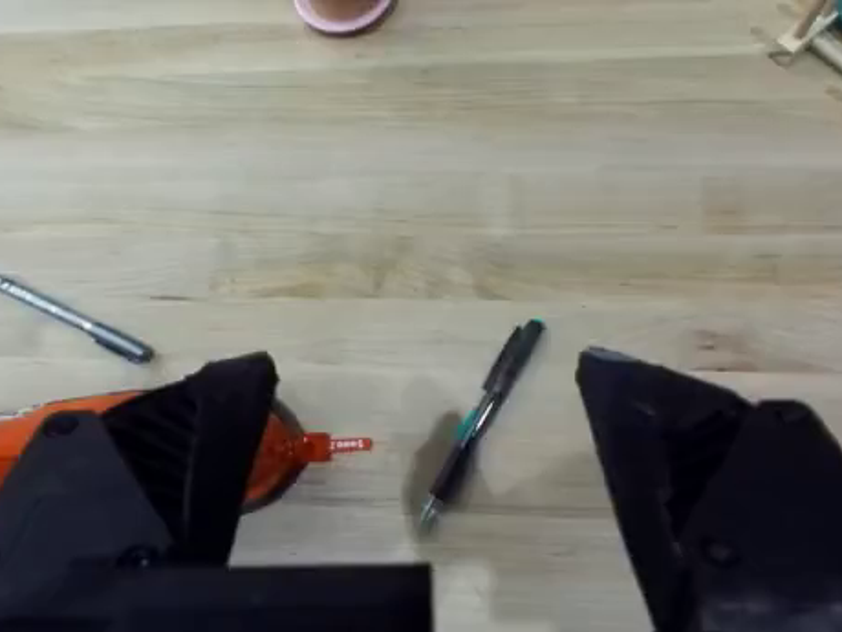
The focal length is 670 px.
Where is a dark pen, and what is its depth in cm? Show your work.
Position in the image: (526, 336)
Opposite edges: (421, 529), (533, 319)
Size in the image = sqrt((533 - 421)**2 + (529 - 319)**2) = 238 px
Physical size ~ 14.7 cm
Depth = focal length * physical size / size in the image = 670 * 14.7 / 238 = 41.4 cm
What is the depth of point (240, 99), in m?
0.51
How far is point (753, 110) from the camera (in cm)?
45.1
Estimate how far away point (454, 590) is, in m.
0.40
